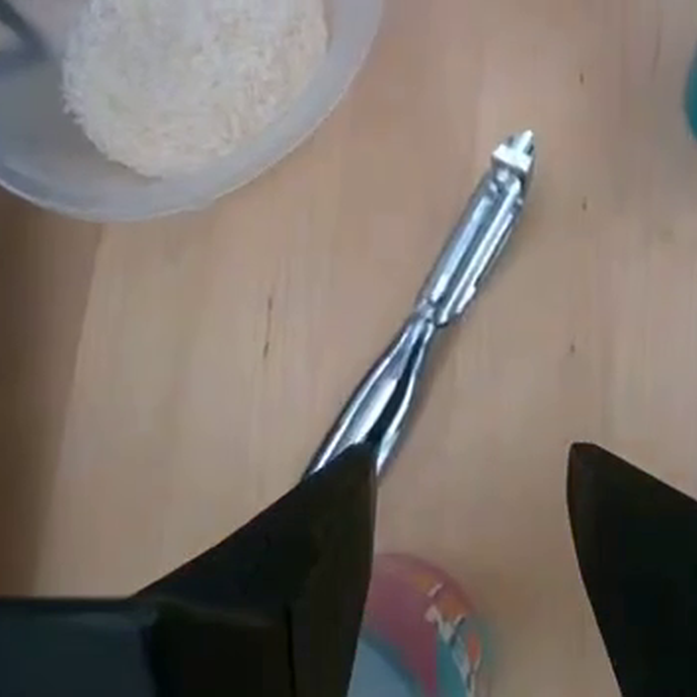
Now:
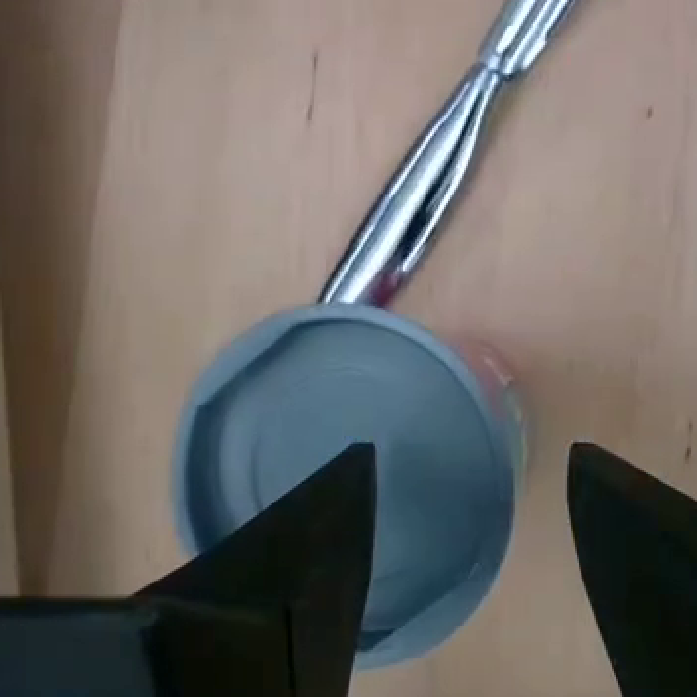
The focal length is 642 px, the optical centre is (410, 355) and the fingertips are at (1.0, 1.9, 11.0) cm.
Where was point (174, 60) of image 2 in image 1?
[141, 306]
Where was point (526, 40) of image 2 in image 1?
[457, 290]
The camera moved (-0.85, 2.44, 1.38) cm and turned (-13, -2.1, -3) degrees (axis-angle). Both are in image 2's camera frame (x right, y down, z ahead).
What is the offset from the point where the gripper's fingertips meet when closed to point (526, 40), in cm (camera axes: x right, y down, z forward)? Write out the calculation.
In image 1: (457, 290)
Lens distortion: small
Corrected for the turn = (457, 290) rotated by (13, 2.1, 3) degrees = (491, 140)
Disparity in y = 140 − 40 = 100 px
Pixels from centre = 140 − 355 = -215 px
Depth = (focal length × move down − pixels from centre × move ahead) ÷ disparity = (642 × 2.44 − (-215) × 1.38) ÷ 100 = (1566.48 − (-296.7)) ÷ 100 = 1863.18 ÷ 100 = 18.6 cm
Right of the camera = (x − centre x) × depth ÷ focal length = (526 − 410) × 18.6 ÷ 642 = 3.4 cm
Down from the camera = (y − centre y) × depth ÷ focal length = (40 − 355) × 18.6 ÷ 642 = -9.1 cm
From the fingertips = (right, down, depth) − fingertips = (3.4, -9.1, 18.6) − (1.0, 1.9, 11.0) = (2.4, -11.0, 7.6) cm
Would the fingertips close on that exact spot? no
